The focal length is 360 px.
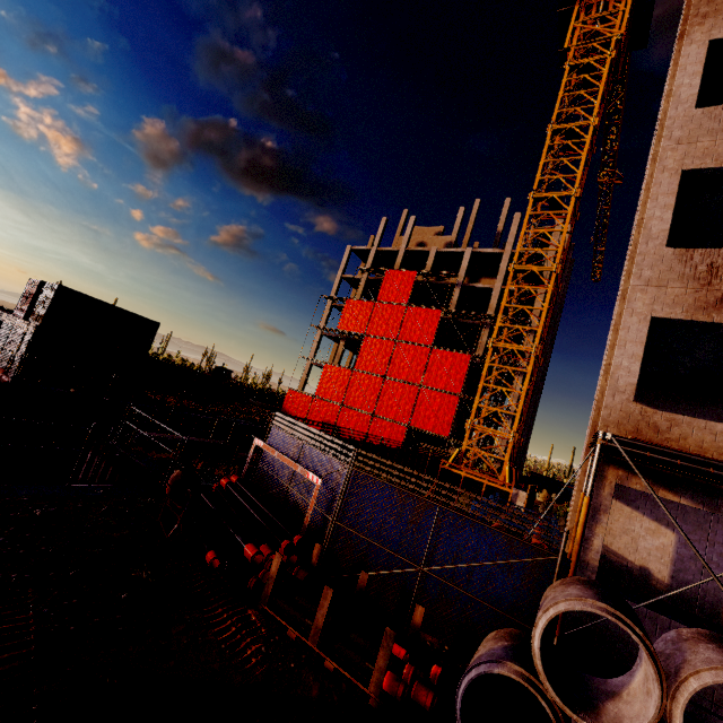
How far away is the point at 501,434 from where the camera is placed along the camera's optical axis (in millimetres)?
19797

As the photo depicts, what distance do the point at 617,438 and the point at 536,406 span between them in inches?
1741

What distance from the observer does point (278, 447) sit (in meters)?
10.1

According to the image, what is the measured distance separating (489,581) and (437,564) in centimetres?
87

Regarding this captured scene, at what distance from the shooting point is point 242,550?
297 inches

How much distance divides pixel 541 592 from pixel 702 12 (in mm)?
15390

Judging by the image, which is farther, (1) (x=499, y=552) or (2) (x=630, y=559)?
(2) (x=630, y=559)

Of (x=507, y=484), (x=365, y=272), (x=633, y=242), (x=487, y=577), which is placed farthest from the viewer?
(x=365, y=272)

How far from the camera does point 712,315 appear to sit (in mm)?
8016

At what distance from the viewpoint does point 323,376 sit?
40.8 meters

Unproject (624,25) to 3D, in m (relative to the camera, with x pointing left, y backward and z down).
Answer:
(-16.40, -22.58, -20.99)

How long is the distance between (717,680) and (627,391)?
6121 millimetres

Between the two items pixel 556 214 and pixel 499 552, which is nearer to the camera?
pixel 499 552

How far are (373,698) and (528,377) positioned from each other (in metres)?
18.1

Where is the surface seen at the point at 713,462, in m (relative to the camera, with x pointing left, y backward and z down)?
(-4.86, -4.99, 1.40)

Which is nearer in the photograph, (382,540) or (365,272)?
(382,540)

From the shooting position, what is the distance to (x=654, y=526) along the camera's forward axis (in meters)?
13.4

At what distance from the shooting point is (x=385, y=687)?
15.5ft

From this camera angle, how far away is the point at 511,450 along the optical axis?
1933 cm

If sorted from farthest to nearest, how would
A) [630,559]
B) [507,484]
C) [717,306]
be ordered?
[507,484], [630,559], [717,306]

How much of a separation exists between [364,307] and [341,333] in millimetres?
4490

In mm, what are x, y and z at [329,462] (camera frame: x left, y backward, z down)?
(733, -8234, 2303)

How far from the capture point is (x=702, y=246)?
12102 millimetres
